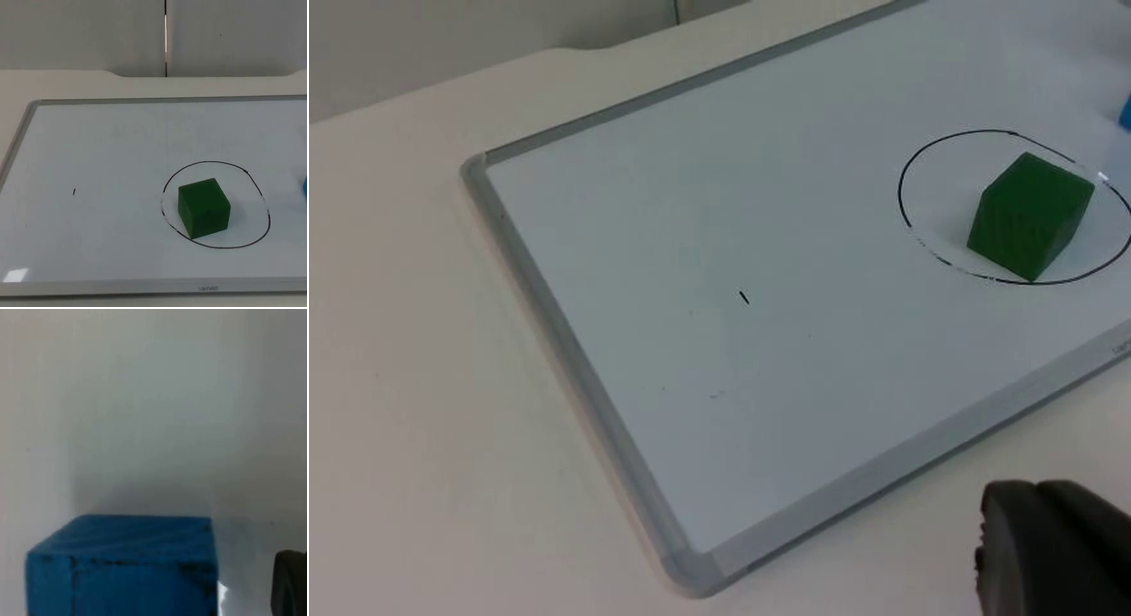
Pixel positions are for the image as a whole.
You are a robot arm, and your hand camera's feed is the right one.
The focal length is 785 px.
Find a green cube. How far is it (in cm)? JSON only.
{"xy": [1028, 215], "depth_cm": 47.0}
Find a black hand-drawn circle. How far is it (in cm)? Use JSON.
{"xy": [926, 236], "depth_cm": 52.9}
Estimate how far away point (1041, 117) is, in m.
0.604
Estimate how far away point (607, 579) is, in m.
0.393
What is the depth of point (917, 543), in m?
0.397
